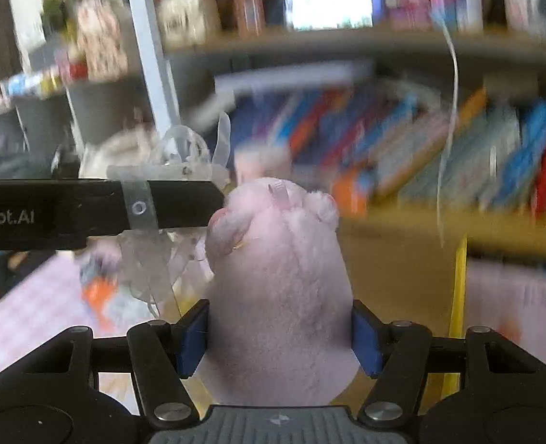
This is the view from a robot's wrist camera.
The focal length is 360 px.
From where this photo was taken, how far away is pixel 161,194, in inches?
5.0 inches

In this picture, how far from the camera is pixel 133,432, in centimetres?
4.9 centimetres

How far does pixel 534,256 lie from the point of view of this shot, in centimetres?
44.6 centimetres

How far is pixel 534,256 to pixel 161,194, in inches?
21.7 inches

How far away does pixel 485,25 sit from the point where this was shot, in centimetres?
34.7 centimetres

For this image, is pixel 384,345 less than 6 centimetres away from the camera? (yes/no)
No

